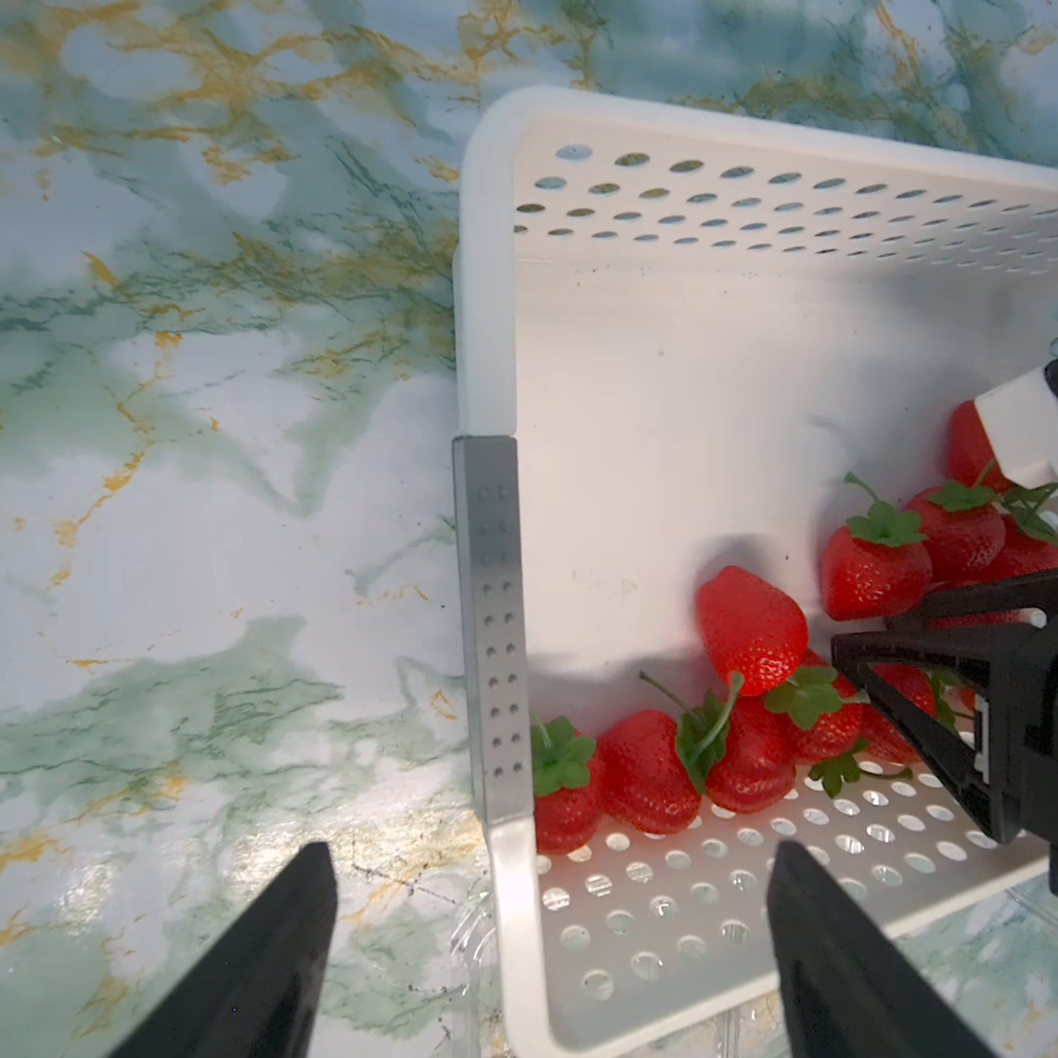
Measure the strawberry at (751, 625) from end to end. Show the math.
Physical size ≈ 3.6 cm
Edges: (713, 664), (784, 593)
Size in the image = sqrt((784 - 713)^2 + (664 - 593)^2) = 100 px
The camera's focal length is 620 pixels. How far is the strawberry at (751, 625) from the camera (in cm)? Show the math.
Depth = focal length * physical size / size in the image = 620 * 3.6 / 100 = 22.3 cm
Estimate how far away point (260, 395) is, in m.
0.187
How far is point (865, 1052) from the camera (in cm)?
6.8
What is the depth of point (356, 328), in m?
0.195
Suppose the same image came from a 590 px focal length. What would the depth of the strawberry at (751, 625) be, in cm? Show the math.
Depth = focal length * physical size / size in the image = 590 * 3.6 / 100 = 21.2 cm
